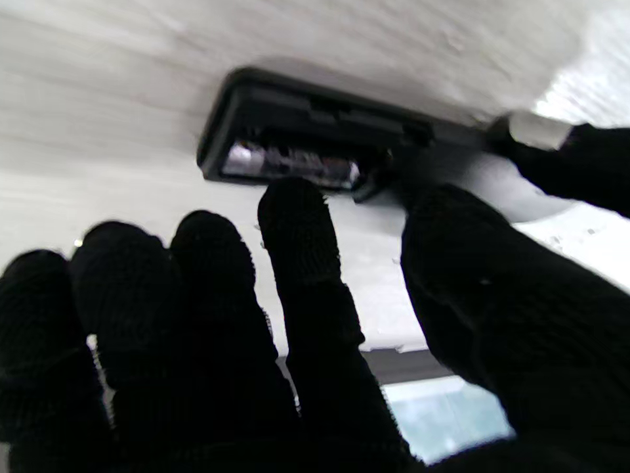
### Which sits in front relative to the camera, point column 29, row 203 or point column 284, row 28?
point column 284, row 28

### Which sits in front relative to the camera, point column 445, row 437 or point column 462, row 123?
point column 462, row 123

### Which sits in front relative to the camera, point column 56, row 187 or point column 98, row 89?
point column 98, row 89

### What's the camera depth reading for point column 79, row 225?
11.8 centimeters

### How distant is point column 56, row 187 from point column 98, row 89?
4.1 centimeters

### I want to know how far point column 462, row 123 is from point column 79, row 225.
13.3 centimeters

